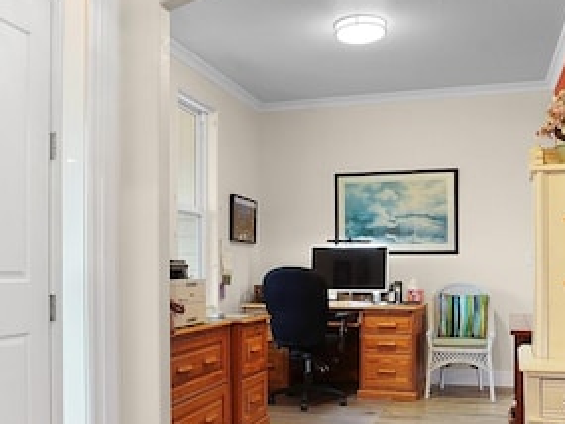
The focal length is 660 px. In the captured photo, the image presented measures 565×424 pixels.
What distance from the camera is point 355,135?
6.28m

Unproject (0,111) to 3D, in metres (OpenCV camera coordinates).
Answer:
(-0.97, -0.34, 2.33)

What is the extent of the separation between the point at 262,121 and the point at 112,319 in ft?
13.1

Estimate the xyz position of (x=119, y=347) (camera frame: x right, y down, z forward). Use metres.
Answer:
(-0.72, 0.60, 2.89)

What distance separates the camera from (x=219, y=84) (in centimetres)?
569

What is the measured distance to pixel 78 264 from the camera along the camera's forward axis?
2.72m

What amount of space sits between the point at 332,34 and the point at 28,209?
9.23 ft

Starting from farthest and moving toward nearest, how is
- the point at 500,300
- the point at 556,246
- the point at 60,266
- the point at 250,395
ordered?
1. the point at 500,300
2. the point at 250,395
3. the point at 60,266
4. the point at 556,246

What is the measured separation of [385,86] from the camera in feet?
19.4

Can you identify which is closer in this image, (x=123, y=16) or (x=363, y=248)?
(x=123, y=16)

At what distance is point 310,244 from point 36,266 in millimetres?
4070

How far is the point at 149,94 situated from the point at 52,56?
0.49 m

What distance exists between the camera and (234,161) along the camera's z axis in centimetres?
597

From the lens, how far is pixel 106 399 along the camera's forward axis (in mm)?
2774

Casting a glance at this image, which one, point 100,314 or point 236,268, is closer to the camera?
point 100,314

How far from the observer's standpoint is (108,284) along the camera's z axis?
9.28 ft

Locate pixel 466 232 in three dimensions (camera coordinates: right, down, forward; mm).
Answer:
(1648, 196, 5928)

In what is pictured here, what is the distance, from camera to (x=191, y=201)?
5429 millimetres

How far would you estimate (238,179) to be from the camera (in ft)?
19.8

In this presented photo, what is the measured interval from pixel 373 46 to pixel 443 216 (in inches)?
71.9

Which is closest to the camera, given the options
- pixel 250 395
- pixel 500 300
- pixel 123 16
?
pixel 123 16

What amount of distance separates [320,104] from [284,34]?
1.79 meters

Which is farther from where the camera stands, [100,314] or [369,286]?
[369,286]
